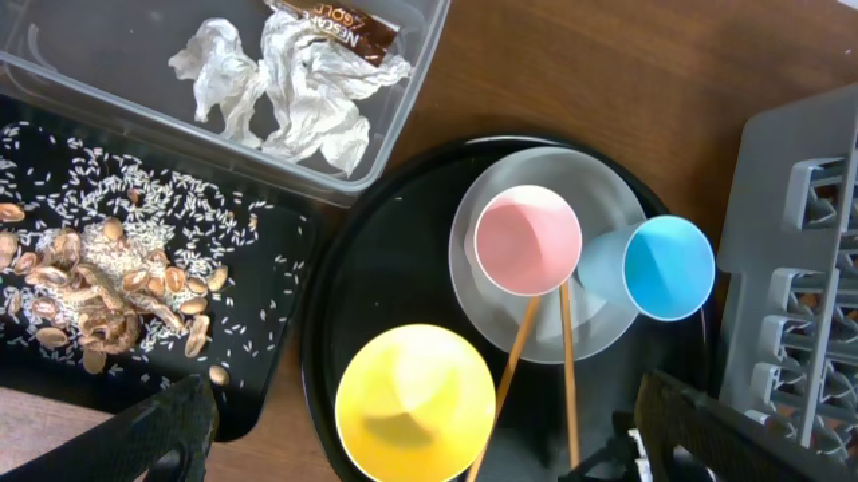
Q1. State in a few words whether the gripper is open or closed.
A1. It is open

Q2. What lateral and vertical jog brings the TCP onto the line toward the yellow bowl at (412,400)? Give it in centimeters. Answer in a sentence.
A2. The sideways and vertical offset from the gripper's axis to the yellow bowl at (412,400) is 1.5 centimeters to the left and 20.6 centimeters down.

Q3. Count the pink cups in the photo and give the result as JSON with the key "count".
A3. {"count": 1}

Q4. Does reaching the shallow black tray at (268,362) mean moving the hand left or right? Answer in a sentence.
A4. Measured against the claw, the shallow black tray at (268,362) lies left.

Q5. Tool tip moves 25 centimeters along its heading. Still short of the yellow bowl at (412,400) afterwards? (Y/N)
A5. N.

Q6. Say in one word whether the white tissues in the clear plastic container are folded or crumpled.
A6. Crumpled

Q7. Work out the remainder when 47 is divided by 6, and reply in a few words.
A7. The remainder is 5

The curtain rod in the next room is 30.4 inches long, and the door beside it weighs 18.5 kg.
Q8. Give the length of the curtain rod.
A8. 30.4 inches

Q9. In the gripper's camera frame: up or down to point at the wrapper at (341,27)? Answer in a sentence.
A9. In image space, the end effector points at the wrapper at (341,27) after moving up.

